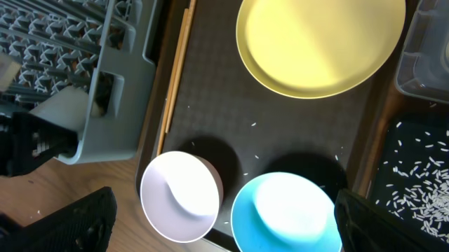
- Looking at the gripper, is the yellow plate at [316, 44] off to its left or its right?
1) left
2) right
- 2
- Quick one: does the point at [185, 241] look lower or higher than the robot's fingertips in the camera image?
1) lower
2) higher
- 1
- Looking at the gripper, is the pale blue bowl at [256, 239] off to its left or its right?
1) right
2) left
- 1
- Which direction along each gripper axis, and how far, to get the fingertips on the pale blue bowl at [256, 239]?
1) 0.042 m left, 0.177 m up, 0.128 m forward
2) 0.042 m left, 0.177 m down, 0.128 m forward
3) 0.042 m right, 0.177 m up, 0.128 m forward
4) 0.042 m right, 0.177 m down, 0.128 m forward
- 4
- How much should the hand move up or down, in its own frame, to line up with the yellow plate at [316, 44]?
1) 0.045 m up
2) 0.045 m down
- 1
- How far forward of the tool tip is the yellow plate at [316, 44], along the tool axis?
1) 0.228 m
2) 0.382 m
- 1
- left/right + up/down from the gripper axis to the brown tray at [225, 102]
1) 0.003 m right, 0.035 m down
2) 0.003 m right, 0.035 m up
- 1
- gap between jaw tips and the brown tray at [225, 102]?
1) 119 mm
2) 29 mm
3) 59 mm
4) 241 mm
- 4
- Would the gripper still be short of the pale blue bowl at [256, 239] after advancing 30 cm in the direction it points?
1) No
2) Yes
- 1
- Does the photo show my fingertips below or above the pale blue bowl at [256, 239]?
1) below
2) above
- 2
